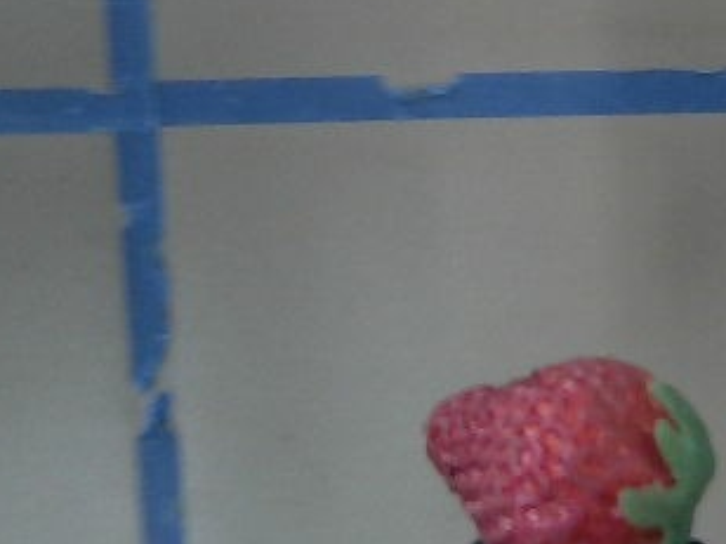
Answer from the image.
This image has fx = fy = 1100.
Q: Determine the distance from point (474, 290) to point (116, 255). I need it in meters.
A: 0.079 m
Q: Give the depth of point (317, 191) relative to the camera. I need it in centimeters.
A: 24.3 cm
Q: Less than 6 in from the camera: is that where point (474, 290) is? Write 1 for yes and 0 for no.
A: 0
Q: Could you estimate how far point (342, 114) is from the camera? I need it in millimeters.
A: 240 mm
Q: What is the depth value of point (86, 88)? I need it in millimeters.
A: 244 mm
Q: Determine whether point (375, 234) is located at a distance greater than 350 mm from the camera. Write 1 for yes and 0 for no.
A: 0
